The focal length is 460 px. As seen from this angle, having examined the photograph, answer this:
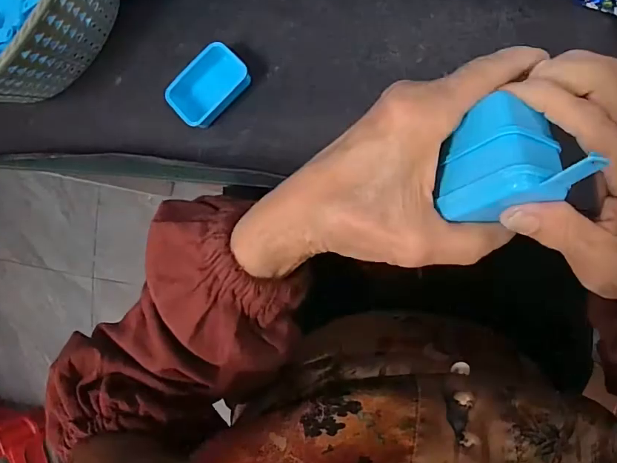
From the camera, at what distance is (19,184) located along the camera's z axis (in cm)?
131.1

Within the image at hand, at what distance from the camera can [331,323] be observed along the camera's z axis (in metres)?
0.37

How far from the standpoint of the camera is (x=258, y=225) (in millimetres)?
206

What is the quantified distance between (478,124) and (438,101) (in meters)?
0.02

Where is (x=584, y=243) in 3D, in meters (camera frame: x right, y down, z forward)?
(0.113, 0.004, 0.162)

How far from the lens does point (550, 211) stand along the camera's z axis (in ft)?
0.53

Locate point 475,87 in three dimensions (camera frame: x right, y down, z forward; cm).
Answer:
(6.5, -5.8, 16.6)

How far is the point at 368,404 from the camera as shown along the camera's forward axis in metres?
0.23

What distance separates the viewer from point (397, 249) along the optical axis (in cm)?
17.9

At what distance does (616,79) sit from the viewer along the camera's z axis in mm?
158

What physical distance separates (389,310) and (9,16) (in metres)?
0.44

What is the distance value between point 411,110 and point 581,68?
8.2cm

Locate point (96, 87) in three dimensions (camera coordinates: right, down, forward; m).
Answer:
(-0.188, -0.126, 0.355)

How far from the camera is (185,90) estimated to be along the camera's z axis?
308 mm

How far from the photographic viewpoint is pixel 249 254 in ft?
0.69
